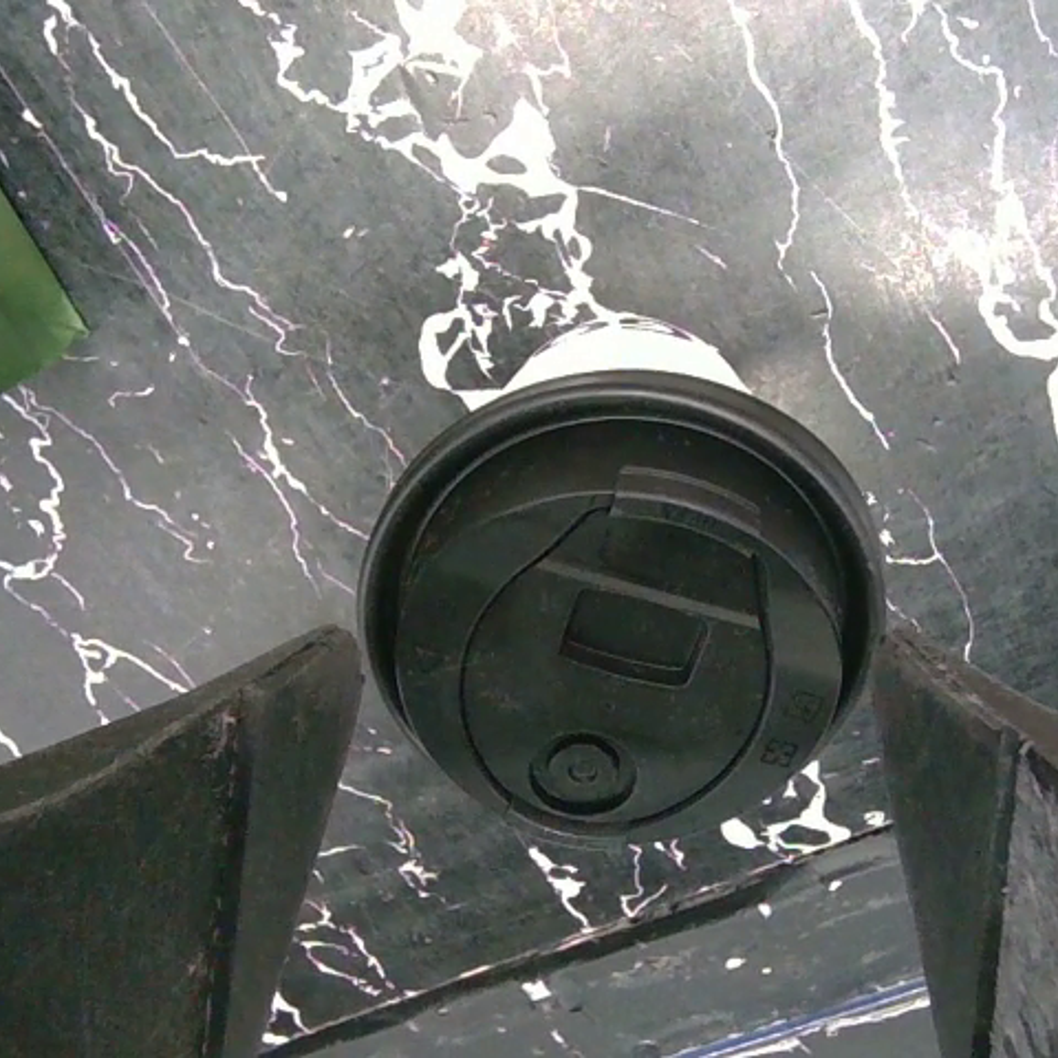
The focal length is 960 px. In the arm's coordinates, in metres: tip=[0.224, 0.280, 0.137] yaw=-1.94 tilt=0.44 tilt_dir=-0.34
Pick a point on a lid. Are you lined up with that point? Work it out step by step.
Lid: pixel (620, 596)
Going straight down, the gripper lands at: (608, 651)
Gap right in the image ≈ 0.002 m
Gap up in the image ≈ 0.011 m
Image right, in the arm's axes = (cos(yaw), sin(yaw)) = (cos(-1.94), sin(-1.94)) = (-0.361, -0.933)
Image up, in the arm's axes = (-sin(yaw), cos(yaw)) = (0.933, -0.361)
Move = gap right · image right + gap up · image up = 0.002 · (-0.361, -0.933) + 0.011 · (0.933, -0.361) = (0.010, -0.006) m
Goal = tip + move = (0.224, 0.280) + (0.010, -0.006) = (0.234, 0.274) m
Distance to move = √(0.010² + (-0.006)²) = 0.012 m
Lined up (within 0.02 m)? 0.012 < 0.02, so yes
